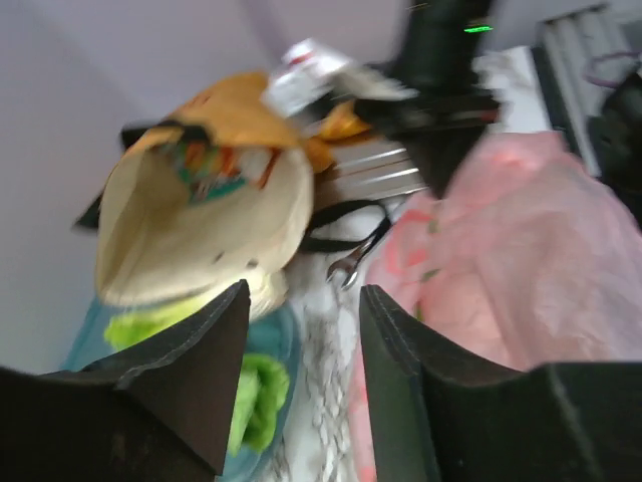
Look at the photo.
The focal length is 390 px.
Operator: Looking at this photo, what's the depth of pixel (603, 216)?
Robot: The z-distance from the camera to pixel (603, 216) is 0.321 metres.
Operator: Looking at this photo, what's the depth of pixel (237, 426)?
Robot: The z-distance from the camera to pixel (237, 426) is 0.375 metres.
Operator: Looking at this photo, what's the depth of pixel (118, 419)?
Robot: The z-distance from the camera to pixel (118, 419) is 0.051 metres.
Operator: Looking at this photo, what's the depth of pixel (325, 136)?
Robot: The z-distance from the camera to pixel (325, 136) is 0.667 metres.
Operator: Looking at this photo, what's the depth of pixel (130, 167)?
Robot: The z-distance from the camera to pixel (130, 167) is 0.448 metres.
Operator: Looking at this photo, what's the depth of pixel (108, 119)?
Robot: The z-distance from the camera to pixel (108, 119) is 0.732 metres.
